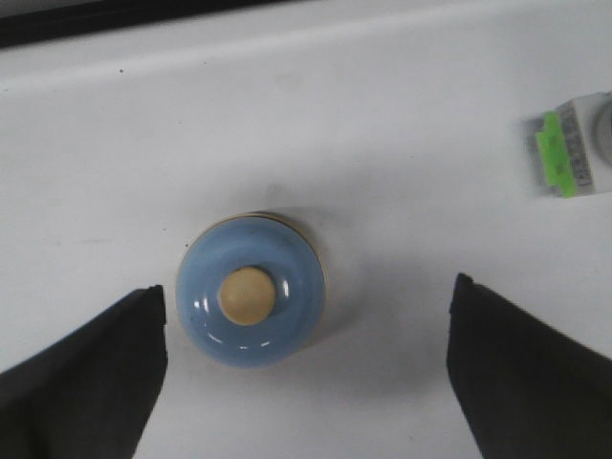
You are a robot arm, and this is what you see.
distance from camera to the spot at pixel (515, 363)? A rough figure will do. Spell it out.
Three inches.
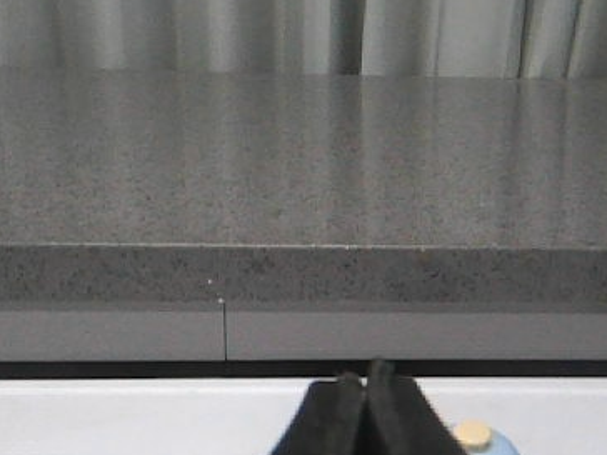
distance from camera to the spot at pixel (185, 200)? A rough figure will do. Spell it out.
Twenty-four inches.
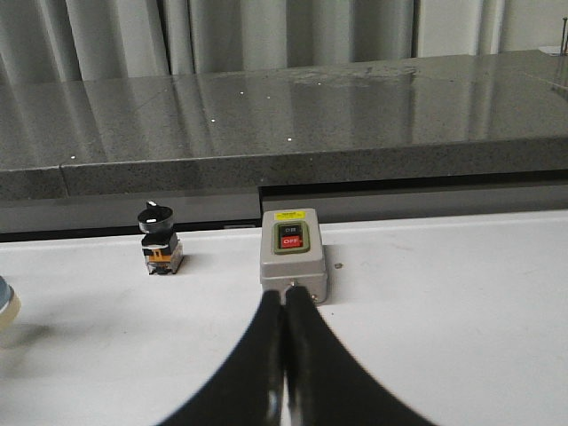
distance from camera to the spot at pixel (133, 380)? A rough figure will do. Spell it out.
Thirteen inches.
